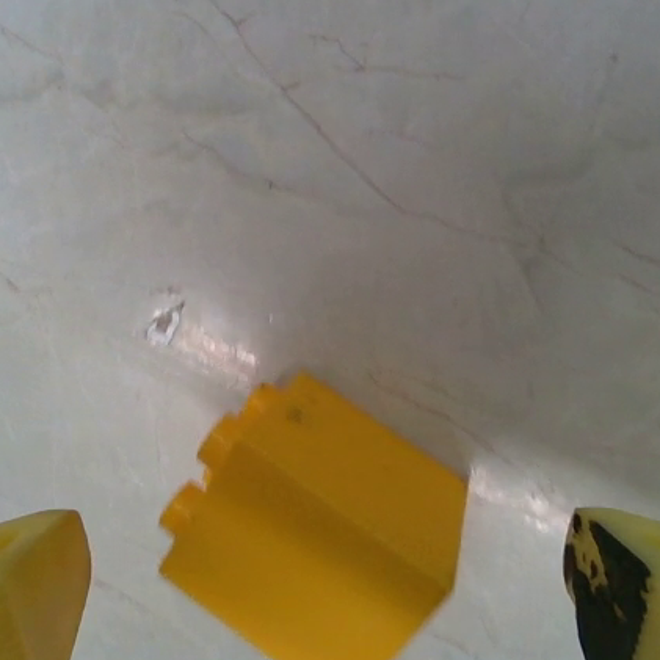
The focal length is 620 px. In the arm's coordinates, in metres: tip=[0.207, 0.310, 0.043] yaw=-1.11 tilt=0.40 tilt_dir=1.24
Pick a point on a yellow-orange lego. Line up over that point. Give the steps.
Yellow-orange lego: pixel (317, 535)
Going straight down, the gripper lands at: (325, 541)
Offset right in the picture ≈ -0.001 m
Offset up in the picture ≈ 0.003 m
Picture right, in the arm's axes = (cos(yaw), sin(yaw)) = (cos(-1.11), sin(-1.11)) = (0.445, -0.896)
Picture up, in the arm's axes = (-sin(yaw), cos(yaw)) = (0.896, 0.445)
Move = offset right × picture right + offset up × picture up = -0.001 × (0.445, -0.896) + 0.003 × (0.896, 0.445) = (0.002, 0.002) m
Goal = tip + move = (0.207, 0.310) + (0.002, 0.002) = (0.209, 0.312) m
Length of the move = √(0.002² + 0.002²) = 0.003 m
Lined up to begin with (within 0.02 m)? 0.003 < 0.02, so yes
